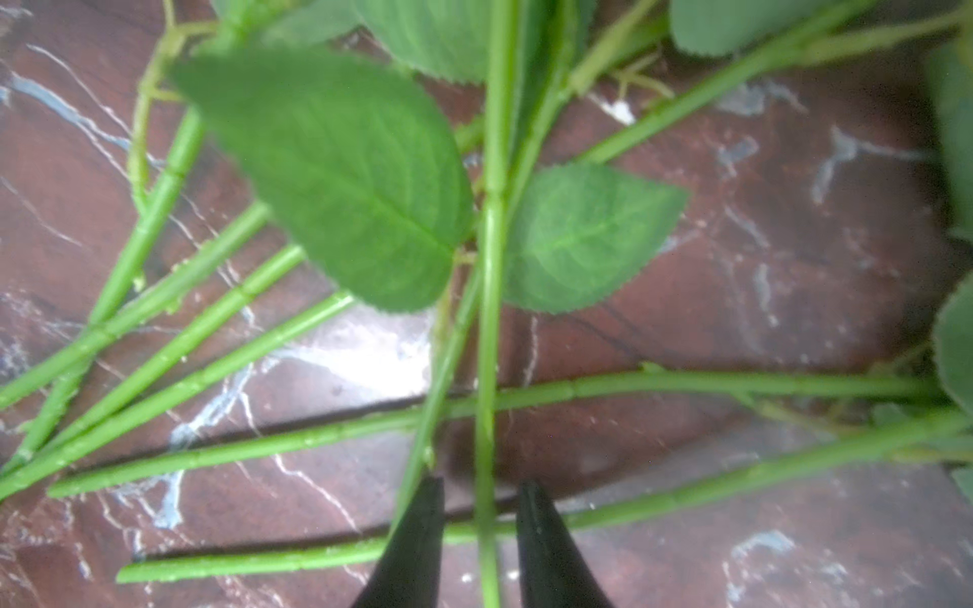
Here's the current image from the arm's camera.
- end effector lateral offset to the green stem near (873, 444): Right by 0.09 meters
- up-down alignment to the green stem near (873, 444), tool frame: Up by 0.02 meters
- depth at the green stem near (873, 444): 0.08 meters
